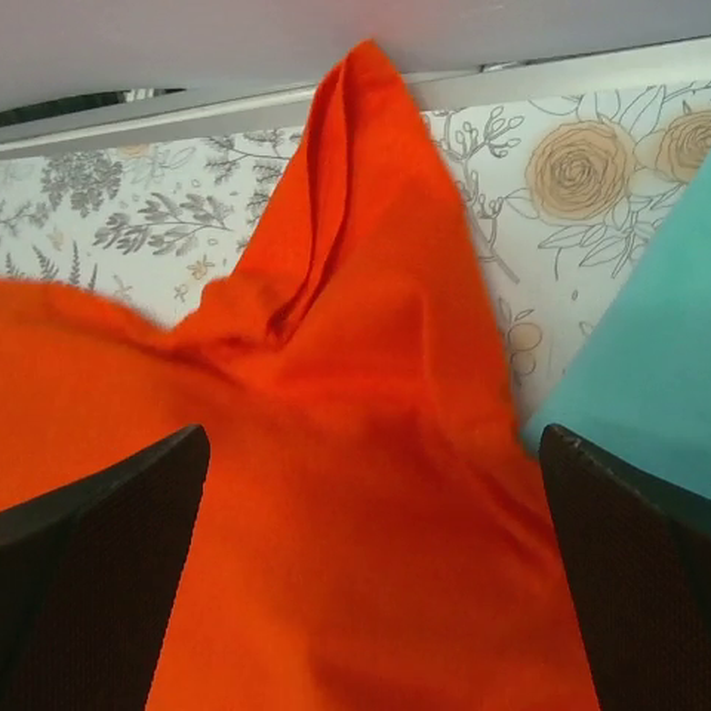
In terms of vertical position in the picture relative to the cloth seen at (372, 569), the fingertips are further up.
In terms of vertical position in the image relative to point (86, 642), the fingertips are further up.
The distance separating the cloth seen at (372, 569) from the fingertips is 0.09m.
